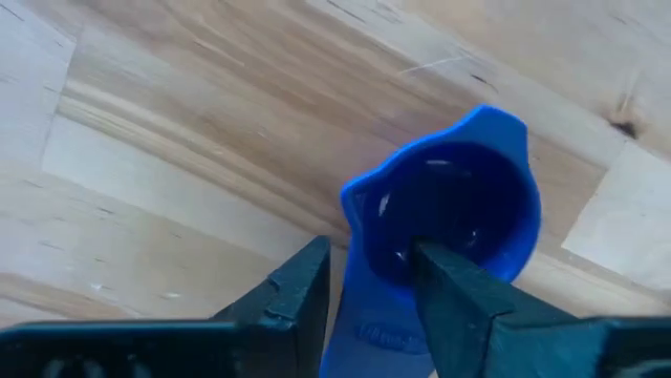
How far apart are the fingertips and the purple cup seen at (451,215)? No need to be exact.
3 centimeters

